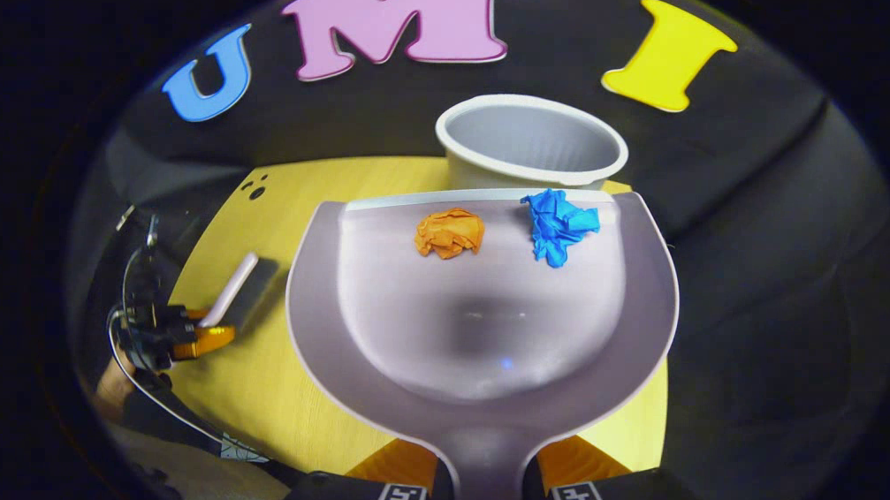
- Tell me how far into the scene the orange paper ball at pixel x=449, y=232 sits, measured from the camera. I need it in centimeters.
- Roughly 16.3cm.
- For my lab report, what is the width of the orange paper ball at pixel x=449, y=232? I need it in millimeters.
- Roughly 45mm.
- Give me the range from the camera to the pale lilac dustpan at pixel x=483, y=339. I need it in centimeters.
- Roughly 16.0cm.
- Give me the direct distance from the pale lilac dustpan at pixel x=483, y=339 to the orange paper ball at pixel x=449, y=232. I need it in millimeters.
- Roughly 74mm.
